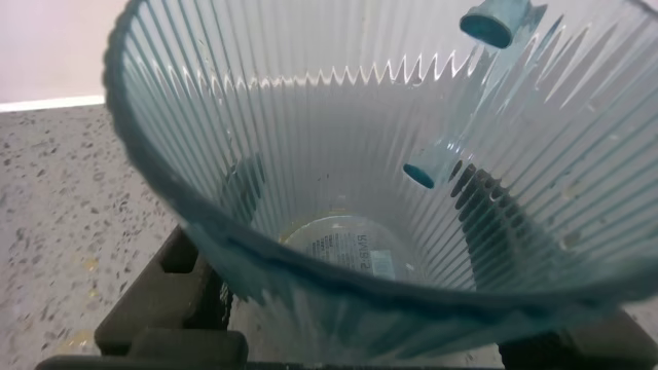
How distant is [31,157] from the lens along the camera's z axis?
17.1cm

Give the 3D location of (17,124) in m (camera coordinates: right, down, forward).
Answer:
(-0.170, -0.035, 0.182)

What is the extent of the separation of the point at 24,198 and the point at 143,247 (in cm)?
6.5

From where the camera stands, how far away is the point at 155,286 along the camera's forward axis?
7.3 cm

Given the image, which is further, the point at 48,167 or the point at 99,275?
the point at 48,167

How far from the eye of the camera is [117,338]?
62 mm

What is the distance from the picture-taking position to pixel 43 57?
6.95 inches

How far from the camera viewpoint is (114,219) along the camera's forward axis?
0.158 metres

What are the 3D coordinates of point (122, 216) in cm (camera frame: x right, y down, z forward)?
(-9.8, 1.3, 15.9)

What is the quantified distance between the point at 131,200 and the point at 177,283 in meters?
0.111

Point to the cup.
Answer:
[340,134]

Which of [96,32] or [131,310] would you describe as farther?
[96,32]

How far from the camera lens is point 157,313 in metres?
0.068

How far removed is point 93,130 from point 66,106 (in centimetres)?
2.7

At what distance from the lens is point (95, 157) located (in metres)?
0.176

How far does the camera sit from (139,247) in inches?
5.97

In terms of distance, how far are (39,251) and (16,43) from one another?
0.109m

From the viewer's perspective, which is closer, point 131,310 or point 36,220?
point 131,310
